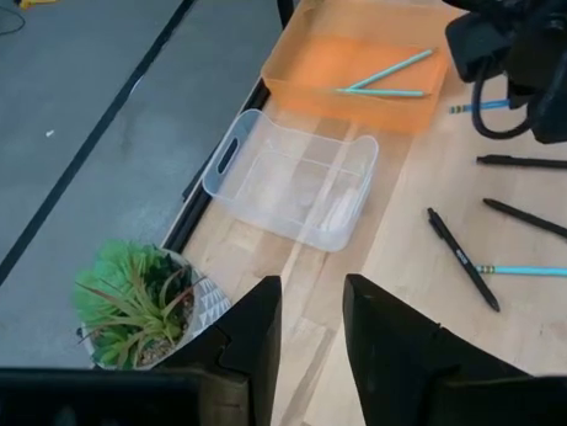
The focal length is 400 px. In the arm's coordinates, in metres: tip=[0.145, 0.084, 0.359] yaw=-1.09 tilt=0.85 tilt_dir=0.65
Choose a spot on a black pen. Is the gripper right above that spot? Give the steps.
Black pen: pixel (434, 219)
Where the gripper would land: (354, 400)
Gap right in the picture ~ 0.119 m
Gap up in the picture ~ 0.205 m
Picture right, in the arm's axes = (cos(yaw), sin(yaw)) = (cos(-1.09), sin(-1.09)) = (0.462, -0.887)
Picture up, in the arm's axes = (-sin(yaw), cos(yaw)) = (0.887, 0.462)
Move = gap right * picture right + gap up * picture up = 0.119 * (0.462, -0.887) + 0.205 * (0.887, 0.462) = (0.237, -0.011) m
New position = tip + move = (0.145, 0.084) + (0.237, -0.011) = (0.382, 0.073) m
Distance to move = sqrt(0.237**2 + (-0.011)**2) = 0.237 m
Lined up (within 0.02 m)? 0.237 >= 0.02, so no
